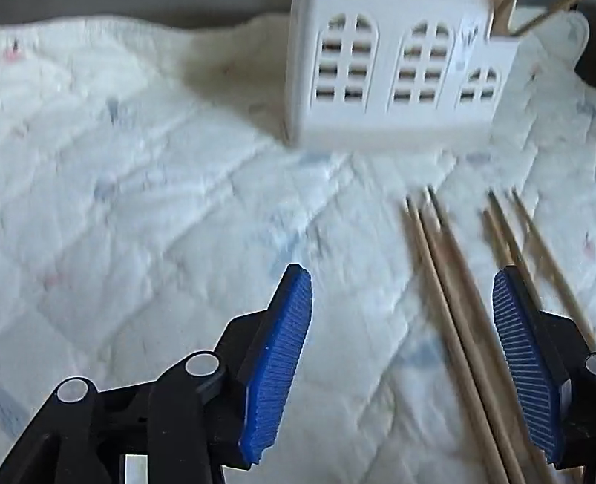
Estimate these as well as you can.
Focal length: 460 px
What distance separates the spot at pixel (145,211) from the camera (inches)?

12.1 in

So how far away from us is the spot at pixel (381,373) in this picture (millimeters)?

235 mm

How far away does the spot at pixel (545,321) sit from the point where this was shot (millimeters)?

88 mm

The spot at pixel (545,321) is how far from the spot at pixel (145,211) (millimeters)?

273 mm

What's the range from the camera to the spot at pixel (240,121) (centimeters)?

38.8 cm

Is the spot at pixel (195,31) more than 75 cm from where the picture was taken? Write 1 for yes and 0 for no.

0

